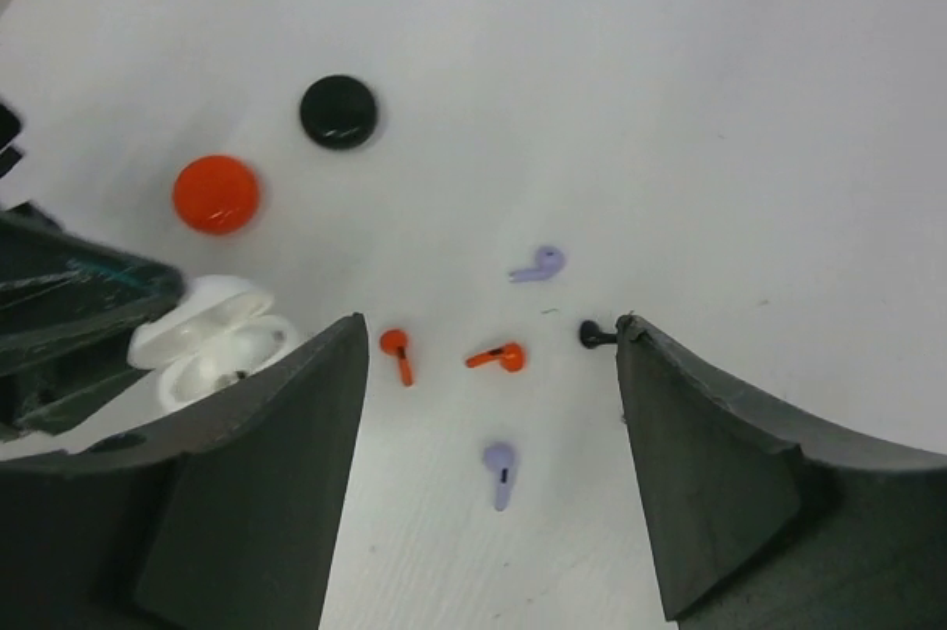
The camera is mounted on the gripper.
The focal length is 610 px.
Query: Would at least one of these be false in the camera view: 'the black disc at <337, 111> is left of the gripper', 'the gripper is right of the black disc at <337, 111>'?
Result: no
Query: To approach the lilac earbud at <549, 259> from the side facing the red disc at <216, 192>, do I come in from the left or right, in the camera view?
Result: left
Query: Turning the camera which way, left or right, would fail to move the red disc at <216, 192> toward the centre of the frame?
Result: right
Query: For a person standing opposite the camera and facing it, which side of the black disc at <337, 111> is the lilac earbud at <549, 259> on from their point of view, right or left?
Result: left
